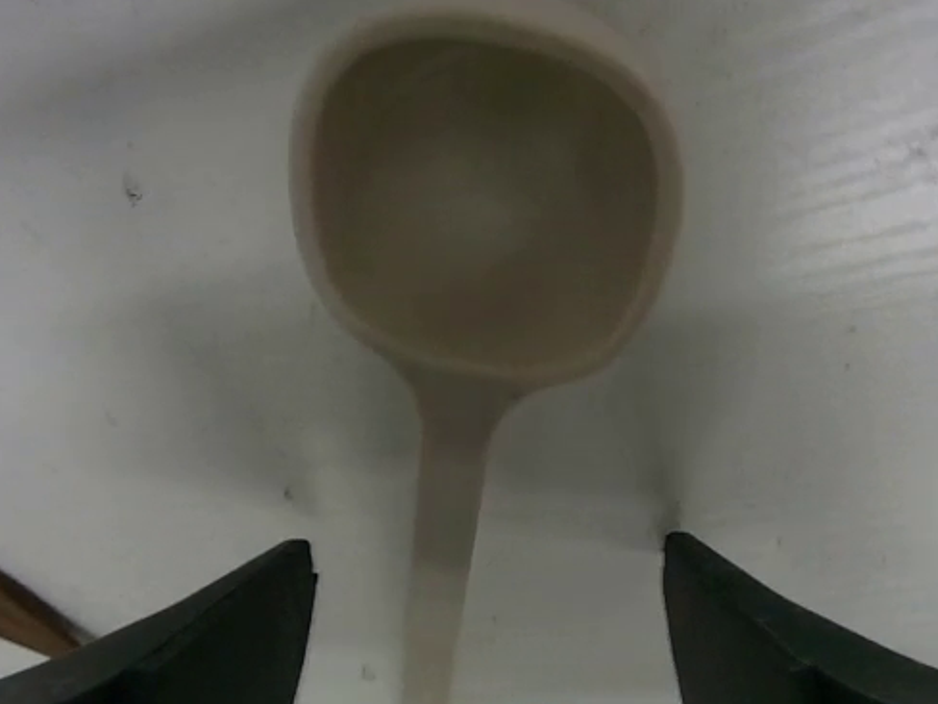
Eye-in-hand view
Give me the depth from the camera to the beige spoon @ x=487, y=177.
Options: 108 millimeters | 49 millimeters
108 millimeters
